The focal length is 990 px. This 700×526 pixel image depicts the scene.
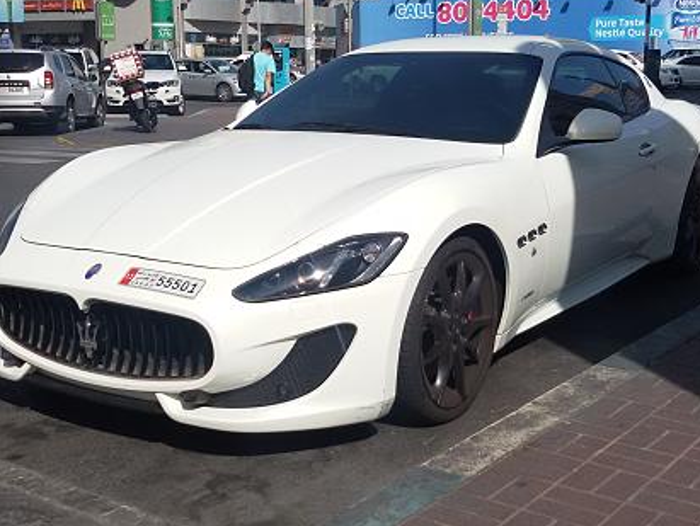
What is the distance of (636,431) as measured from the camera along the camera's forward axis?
3912 mm

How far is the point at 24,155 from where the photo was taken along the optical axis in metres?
15.3

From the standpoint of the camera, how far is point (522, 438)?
3.83m

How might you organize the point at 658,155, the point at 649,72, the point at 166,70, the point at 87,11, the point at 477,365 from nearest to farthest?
1. the point at 477,365
2. the point at 658,155
3. the point at 166,70
4. the point at 649,72
5. the point at 87,11

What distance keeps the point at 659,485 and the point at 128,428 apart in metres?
2.04

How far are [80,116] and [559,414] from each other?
1806cm

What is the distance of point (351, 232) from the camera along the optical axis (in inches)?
141

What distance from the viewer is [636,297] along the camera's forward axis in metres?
6.11

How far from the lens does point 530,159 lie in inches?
178

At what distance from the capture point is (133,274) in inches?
138

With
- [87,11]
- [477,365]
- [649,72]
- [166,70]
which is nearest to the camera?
[477,365]

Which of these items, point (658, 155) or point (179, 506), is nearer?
point (179, 506)

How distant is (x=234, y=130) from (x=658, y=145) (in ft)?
8.13

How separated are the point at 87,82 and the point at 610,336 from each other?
17.6 metres

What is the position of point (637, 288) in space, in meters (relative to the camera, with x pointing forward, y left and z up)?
(6.32, -1.83, -0.16)

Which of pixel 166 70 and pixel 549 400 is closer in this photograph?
pixel 549 400

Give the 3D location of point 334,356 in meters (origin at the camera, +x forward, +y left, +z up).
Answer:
(3.51, 0.05, -0.33)

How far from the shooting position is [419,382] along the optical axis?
12.3 ft

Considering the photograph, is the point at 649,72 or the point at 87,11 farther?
the point at 87,11

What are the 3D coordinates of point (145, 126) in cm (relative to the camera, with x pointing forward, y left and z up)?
(1962, 405, 270)

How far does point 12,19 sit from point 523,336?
4635 cm

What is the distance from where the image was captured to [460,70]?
16.5 ft

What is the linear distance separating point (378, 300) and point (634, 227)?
2469 mm
